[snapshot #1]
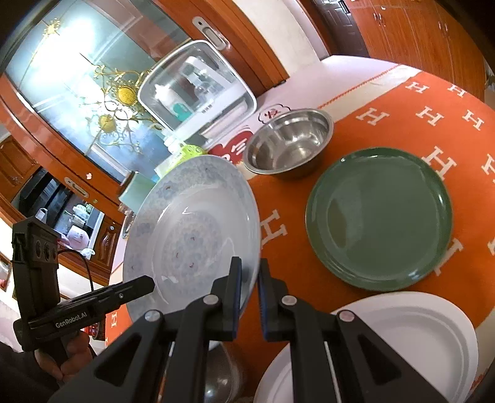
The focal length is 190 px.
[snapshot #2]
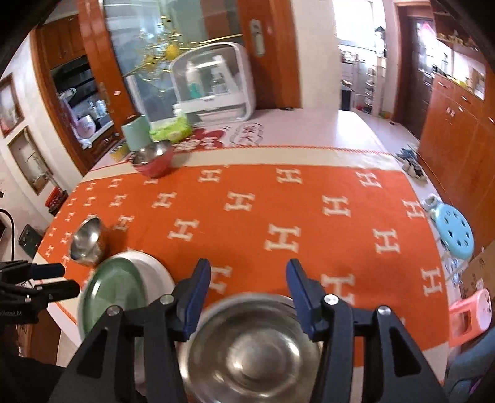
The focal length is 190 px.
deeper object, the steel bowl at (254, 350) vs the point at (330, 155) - the point at (330, 155)
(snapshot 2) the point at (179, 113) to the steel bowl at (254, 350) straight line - 744 millimeters
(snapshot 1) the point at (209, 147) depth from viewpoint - 534 millimeters
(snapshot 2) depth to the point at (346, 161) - 380 millimeters
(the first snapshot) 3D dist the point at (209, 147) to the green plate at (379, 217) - 491 millimeters
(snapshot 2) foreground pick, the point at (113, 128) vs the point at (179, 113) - the point at (179, 113)
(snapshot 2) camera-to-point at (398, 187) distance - 306 millimeters
